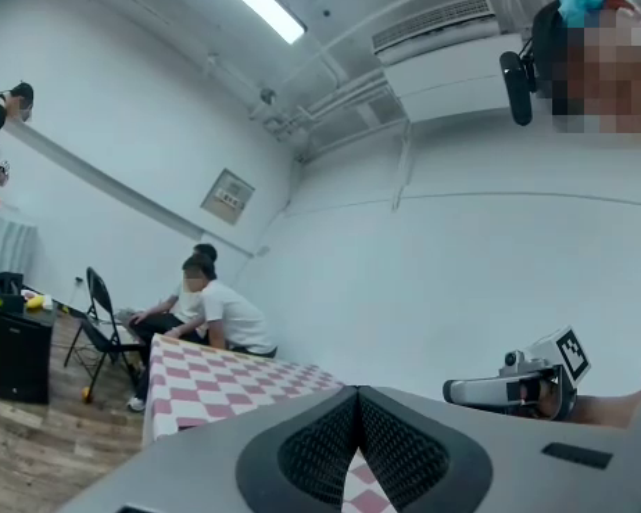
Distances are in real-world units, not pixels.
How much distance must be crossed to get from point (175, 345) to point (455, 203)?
5.520ft

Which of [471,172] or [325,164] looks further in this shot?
[325,164]

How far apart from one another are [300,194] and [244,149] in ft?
3.040

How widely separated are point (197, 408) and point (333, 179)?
226.7 cm

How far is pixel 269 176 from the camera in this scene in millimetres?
2769

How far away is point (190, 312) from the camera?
158.8 cm

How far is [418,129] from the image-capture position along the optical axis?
70.06 inches

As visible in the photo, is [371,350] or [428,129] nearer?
[371,350]

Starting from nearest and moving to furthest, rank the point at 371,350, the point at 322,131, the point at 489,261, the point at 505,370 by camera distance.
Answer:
the point at 505,370
the point at 489,261
the point at 371,350
the point at 322,131

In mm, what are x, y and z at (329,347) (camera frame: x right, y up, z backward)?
(50, -617, -1340)

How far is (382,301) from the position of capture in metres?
1.222

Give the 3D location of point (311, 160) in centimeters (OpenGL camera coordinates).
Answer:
(-15.0, 136.0, -288.1)

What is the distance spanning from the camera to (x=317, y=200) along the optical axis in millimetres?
2310

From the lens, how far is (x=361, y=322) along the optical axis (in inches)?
49.57

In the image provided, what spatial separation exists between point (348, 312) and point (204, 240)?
1.945 metres

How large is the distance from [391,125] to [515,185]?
1.390 m

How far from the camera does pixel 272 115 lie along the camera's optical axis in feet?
8.084

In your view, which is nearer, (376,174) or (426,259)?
(426,259)

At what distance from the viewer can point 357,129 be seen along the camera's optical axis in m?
2.255

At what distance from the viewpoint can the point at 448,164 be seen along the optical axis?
1.350m

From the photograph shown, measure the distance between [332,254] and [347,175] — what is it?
0.946 meters

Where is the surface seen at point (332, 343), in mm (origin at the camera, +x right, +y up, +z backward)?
(69, -587, -1341)

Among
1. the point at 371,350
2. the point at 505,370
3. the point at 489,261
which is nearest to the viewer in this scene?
the point at 505,370
